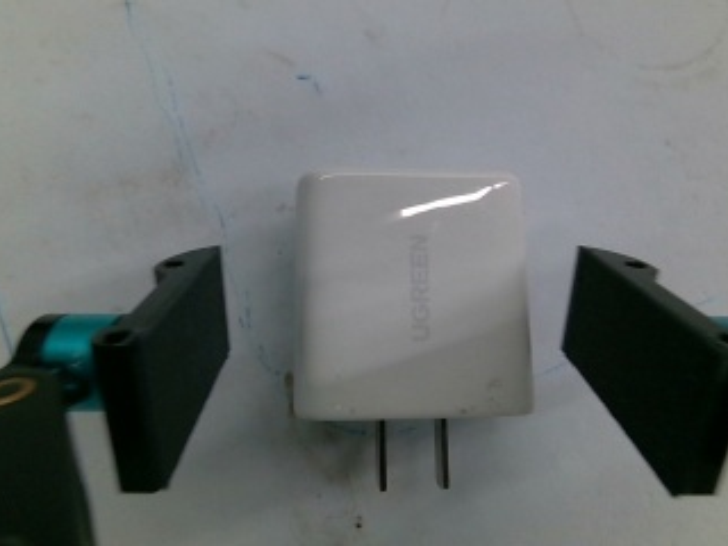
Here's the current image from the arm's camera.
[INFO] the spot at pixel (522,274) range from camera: 0.098 metres.
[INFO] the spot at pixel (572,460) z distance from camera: 0.120 metres.
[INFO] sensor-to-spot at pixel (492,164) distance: 0.130 metres.
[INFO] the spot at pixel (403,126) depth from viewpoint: 0.129 metres.
